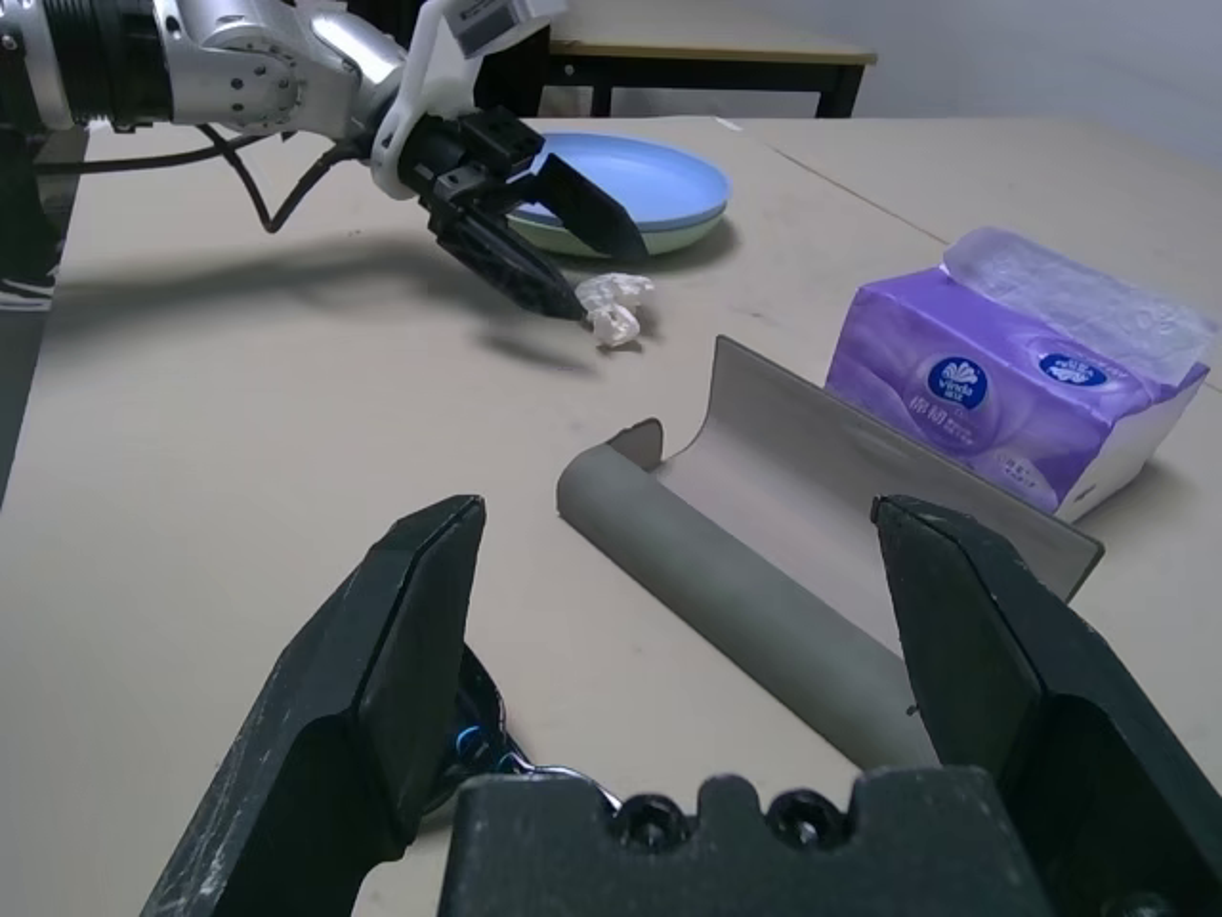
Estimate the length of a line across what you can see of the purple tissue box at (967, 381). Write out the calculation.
True size ≈ 13.7 cm
Edge pixels: (840, 336), (1154, 449)
Size in pixels = sqrt((1154 - 840)^2 + (449 - 336)^2) = 334 px
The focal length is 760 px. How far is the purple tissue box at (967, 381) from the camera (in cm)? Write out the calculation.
Depth = focal length * true size / size in pixels = 760 * 13.7 / 334 = 31.2 cm
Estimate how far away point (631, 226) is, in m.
0.401
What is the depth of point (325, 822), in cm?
7.6
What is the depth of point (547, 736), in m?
0.208
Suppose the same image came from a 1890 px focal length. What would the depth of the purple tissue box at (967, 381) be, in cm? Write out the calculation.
Depth = focal length * true size / size in pixels = 1890 * 13.7 / 334 = 77.5 cm
